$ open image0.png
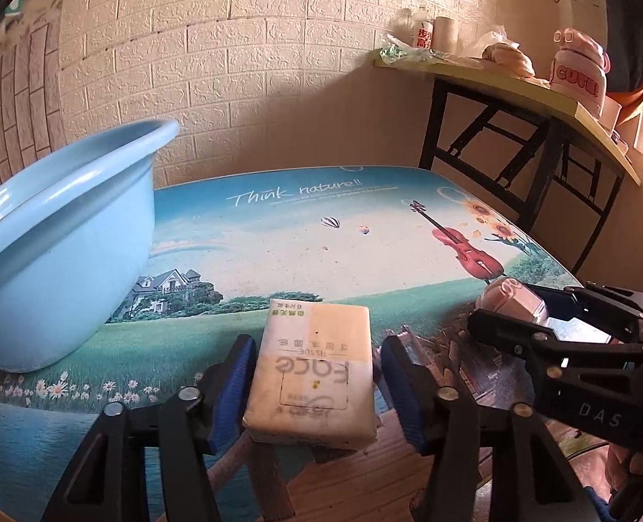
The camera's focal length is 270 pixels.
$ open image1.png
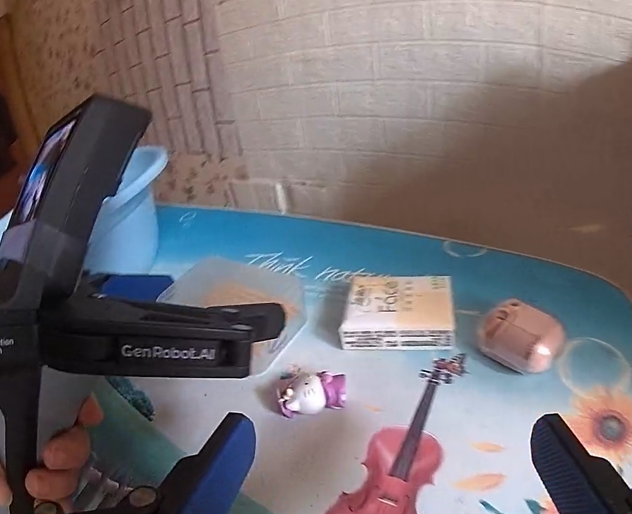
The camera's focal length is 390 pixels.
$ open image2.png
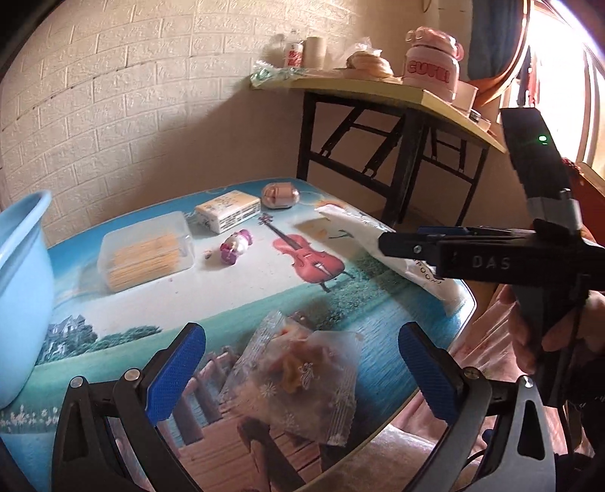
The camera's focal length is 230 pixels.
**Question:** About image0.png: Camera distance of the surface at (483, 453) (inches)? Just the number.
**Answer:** 3.3

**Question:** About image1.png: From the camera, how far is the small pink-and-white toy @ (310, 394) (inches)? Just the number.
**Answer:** 7.0

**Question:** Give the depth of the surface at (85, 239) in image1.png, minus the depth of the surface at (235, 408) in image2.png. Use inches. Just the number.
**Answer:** 0.8

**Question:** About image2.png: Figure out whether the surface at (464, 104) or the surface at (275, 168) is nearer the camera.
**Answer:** surface at (464, 104)

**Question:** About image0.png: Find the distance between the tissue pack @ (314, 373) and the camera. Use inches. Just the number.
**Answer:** 3.8

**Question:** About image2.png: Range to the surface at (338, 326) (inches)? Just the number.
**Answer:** 6.1

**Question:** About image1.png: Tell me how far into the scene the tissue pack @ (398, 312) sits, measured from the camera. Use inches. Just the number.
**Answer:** 8.3

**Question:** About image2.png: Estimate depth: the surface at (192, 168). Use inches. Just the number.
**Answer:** 25.6

